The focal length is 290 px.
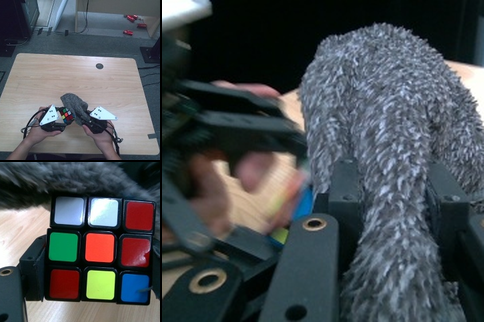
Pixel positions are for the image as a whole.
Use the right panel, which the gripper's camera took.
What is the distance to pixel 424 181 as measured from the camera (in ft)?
0.27

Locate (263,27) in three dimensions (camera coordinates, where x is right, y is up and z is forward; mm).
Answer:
(-196, 448, 1010)

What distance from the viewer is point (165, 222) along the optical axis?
12.4 centimetres

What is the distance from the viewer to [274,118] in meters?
0.17

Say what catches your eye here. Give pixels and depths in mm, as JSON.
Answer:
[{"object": "grey fuzzy cloth", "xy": [395, 121], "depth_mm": 90}]

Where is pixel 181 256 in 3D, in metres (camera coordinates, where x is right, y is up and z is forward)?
(-0.054, -0.037, 0.121)

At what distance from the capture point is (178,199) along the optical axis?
0.427 ft

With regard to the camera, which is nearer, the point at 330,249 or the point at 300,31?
the point at 330,249

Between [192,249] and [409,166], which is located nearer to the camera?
[409,166]

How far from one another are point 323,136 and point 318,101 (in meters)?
0.02

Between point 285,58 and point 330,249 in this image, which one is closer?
point 330,249

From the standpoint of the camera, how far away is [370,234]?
75mm

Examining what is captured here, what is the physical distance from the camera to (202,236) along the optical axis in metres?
0.12

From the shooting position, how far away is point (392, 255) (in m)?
0.07

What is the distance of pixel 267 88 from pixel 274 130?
0.119 feet

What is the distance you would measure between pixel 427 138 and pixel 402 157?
1.3cm

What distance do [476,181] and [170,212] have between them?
122mm

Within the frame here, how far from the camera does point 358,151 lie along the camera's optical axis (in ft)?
0.30
